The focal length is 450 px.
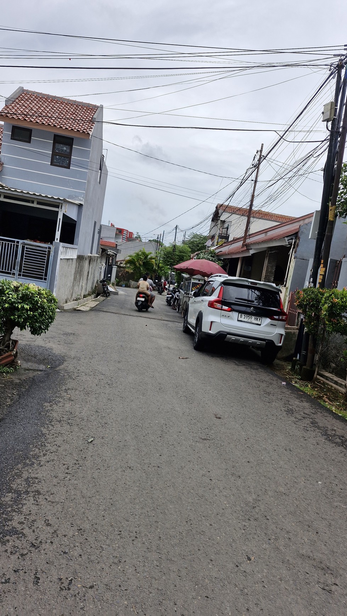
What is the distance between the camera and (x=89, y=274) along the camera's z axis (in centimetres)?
2281

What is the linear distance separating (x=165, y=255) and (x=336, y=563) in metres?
58.1

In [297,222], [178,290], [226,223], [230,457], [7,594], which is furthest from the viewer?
[226,223]

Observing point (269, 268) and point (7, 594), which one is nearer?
point (7, 594)

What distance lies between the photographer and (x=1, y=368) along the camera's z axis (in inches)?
248

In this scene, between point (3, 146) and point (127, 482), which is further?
point (3, 146)

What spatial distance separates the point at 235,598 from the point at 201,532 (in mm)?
613

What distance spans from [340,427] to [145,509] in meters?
3.70

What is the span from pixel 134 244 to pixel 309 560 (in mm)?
75589

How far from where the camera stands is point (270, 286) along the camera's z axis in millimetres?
10109

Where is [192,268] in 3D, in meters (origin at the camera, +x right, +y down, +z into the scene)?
(0.94, -1.92, 21.83)

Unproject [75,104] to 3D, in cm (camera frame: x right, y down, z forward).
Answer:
(-453, -945, 2105)

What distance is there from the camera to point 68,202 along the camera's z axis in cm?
1773

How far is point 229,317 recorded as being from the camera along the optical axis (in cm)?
969

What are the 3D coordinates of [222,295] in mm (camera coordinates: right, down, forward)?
(1063, -264, 9805)

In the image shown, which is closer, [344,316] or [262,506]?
[262,506]

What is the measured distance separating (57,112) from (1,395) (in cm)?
1744

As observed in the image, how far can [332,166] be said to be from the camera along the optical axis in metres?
9.98

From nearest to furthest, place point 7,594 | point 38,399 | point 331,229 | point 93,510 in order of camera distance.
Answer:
point 7,594, point 93,510, point 38,399, point 331,229

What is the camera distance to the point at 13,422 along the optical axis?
184 inches

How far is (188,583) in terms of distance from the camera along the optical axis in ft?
8.56

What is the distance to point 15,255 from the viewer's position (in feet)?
46.2

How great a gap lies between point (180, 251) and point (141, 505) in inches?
2205
